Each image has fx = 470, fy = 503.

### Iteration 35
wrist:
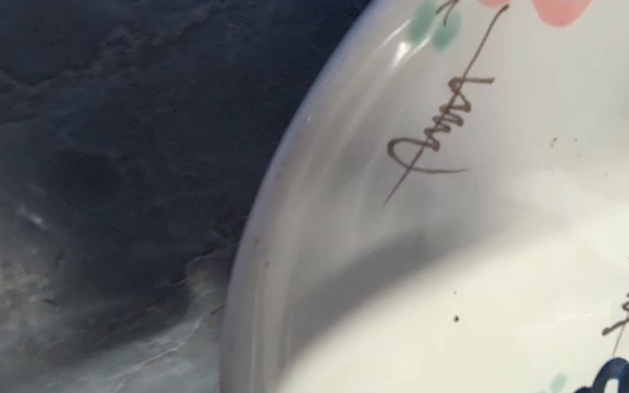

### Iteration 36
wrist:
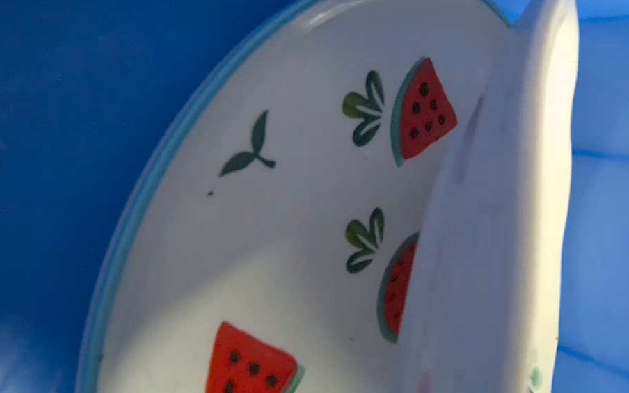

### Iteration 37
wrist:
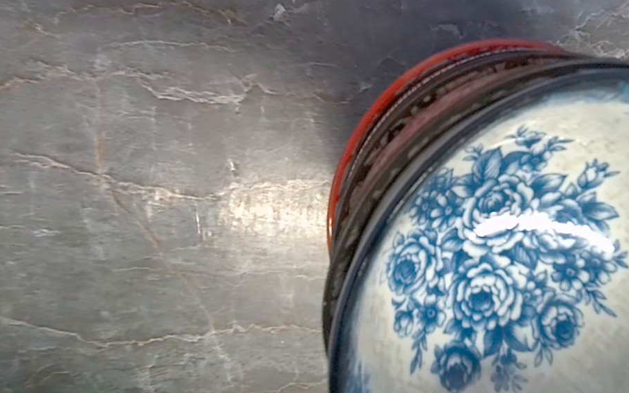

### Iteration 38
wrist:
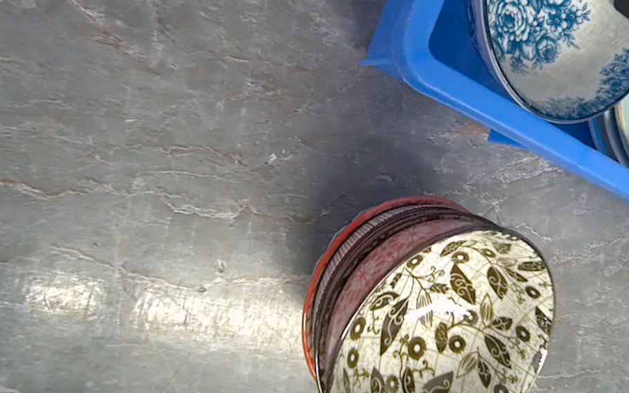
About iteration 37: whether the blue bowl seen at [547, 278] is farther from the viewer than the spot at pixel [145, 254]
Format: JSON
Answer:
{"result": false}
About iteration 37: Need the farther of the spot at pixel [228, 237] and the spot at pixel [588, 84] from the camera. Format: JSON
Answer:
{"result": "spot at pixel [228, 237]"}
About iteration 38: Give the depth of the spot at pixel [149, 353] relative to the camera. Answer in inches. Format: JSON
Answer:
{"result_in": 11.4}
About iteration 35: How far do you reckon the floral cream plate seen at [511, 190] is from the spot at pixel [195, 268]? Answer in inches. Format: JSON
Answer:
{"result_in": 3.3}
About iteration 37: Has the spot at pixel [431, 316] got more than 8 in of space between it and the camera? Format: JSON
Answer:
{"result": false}
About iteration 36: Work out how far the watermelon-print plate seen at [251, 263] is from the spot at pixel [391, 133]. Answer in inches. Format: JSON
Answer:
{"result_in": 2.4}
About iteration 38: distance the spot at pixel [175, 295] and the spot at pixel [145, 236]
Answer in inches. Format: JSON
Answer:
{"result_in": 1.4}
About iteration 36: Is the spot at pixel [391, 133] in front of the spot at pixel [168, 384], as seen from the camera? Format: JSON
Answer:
{"result": false}
